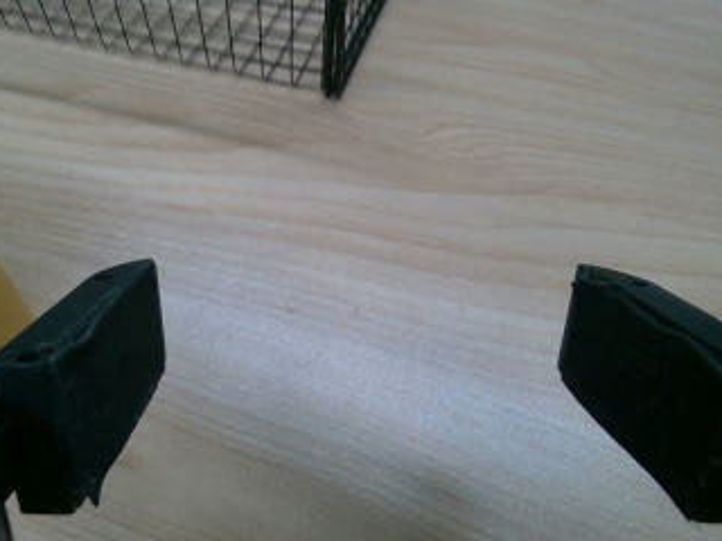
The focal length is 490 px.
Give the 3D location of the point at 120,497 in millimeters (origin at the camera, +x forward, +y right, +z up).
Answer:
(116, -60, -56)

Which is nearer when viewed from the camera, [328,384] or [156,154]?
[328,384]

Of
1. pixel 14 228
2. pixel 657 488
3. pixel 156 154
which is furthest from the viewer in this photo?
pixel 156 154

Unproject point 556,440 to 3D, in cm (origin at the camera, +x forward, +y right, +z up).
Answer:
(13.7, 5.2, -4.6)

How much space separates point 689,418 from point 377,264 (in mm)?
105

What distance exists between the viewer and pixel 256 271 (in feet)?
0.521

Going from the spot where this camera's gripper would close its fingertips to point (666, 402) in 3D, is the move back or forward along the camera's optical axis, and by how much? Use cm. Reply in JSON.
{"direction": "back", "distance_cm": 3.9}

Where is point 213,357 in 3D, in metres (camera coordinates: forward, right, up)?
(0.140, -0.043, -0.025)

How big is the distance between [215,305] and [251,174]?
58mm

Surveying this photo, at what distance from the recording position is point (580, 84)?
9.18 inches

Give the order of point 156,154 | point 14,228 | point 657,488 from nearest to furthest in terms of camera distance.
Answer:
point 657,488
point 14,228
point 156,154

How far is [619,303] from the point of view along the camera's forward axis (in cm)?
8.1

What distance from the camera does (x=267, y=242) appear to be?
16.6cm

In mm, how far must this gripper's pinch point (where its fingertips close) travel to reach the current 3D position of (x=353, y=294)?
44

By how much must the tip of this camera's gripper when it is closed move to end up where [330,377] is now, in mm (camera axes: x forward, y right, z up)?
(28, -8, -24)

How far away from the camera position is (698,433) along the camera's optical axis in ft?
0.225

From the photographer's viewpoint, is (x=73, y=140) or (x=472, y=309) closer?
(x=472, y=309)

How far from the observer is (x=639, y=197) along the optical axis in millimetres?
194

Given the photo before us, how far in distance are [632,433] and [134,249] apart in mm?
146

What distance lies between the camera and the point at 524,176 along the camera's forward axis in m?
0.195

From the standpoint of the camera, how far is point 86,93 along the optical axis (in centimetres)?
20.2

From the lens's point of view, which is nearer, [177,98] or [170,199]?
[170,199]

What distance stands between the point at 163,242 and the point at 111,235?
18mm

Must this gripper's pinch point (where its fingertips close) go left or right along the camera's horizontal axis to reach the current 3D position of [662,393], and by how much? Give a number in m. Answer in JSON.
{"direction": "right", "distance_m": 0.044}

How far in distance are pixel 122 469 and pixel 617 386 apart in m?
0.113

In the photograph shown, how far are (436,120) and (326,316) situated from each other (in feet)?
0.348

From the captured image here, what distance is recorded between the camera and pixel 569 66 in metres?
0.241
